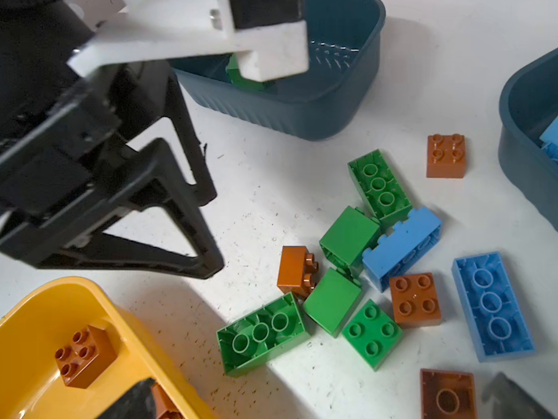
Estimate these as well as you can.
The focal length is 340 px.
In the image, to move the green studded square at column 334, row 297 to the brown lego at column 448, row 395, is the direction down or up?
Down
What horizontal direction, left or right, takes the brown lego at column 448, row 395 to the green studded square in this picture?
Left
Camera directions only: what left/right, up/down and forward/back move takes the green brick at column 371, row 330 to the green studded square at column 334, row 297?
Left: 2.5 centimetres, up: 1.6 centimetres, forward: 2.1 centimetres
